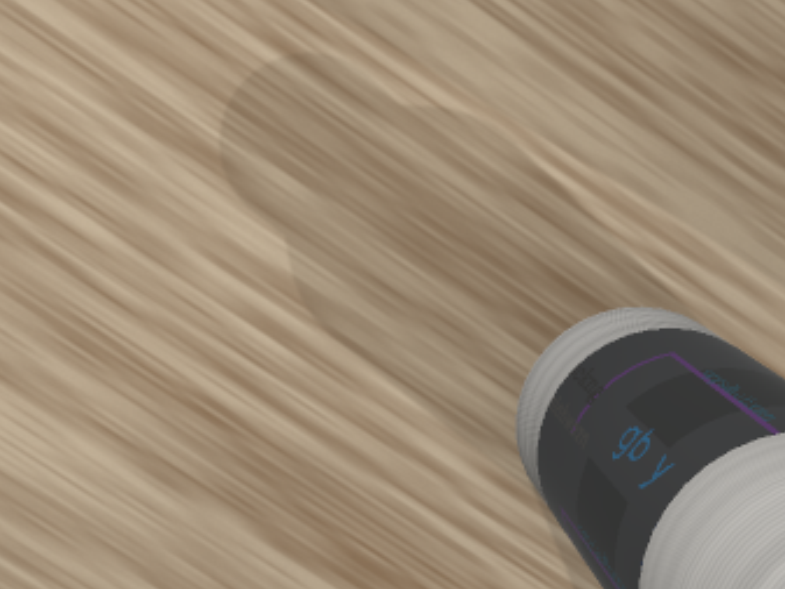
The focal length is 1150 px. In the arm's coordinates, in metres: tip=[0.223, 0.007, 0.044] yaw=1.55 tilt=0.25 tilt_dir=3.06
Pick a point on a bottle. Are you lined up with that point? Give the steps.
Bottle: at (706, 508)
Spot straight below the gripper: (253, 229)
Error right in the image ≈ 0.059 m
Error up in the image ≈ -0.023 m
Image right, in the arm's axes = (cos(yaw), sin(yaw)) = (cos(1.55), sin(1.55)) = (0.021, 1.000)
Image up, in the arm's axes = (-sin(yaw), cos(yaw)) = (-1.000, 0.021)
Move = error right × image right + error up × image up = 0.059 × (0.021, 1.000) + (-0.023) × (-1.000, 0.021) = (0.024, 0.059) m
New position = tip + move = (0.223, 0.007) + (0.024, 0.059) = (0.247, 0.066) m
Distance to move = √(0.024² + 0.059²) = 0.064 m
Lined up (within 0.02 m)? 0.064 ≥ 0.02, so no
